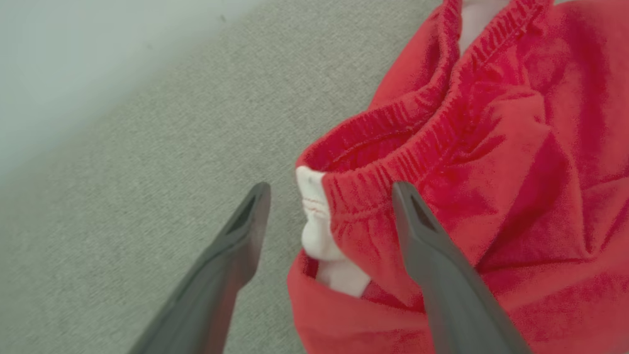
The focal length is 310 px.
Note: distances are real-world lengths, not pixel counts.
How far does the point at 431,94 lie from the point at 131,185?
19.2cm

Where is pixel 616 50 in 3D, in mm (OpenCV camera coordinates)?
(152, -64, 141)

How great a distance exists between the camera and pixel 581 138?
140mm

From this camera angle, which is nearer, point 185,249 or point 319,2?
point 185,249

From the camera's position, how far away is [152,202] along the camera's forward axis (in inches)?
7.74

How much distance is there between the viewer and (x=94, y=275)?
0.606 feet

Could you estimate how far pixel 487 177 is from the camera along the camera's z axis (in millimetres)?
120

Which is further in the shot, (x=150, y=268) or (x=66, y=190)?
(x=66, y=190)

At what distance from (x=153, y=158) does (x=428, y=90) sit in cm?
17.8

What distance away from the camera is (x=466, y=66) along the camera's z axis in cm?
14.3

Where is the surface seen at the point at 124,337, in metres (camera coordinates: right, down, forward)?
(-0.105, 0.089, 0.167)

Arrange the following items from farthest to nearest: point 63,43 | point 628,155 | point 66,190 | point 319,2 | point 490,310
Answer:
1. point 63,43
2. point 319,2
3. point 66,190
4. point 628,155
5. point 490,310

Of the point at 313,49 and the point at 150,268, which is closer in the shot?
the point at 150,268

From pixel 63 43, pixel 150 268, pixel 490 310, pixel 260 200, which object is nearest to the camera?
pixel 490 310

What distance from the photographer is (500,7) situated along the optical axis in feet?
0.559

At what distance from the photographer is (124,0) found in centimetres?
31.7

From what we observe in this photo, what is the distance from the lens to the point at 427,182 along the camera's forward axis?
128mm

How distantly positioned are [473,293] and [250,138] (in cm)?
16.4

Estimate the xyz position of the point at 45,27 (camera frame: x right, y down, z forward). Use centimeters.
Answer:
(-25.7, -14.3, 29.2)

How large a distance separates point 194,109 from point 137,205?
0.250 ft

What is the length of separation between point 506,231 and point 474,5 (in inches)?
5.40

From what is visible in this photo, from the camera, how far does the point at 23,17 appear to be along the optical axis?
0.276 metres
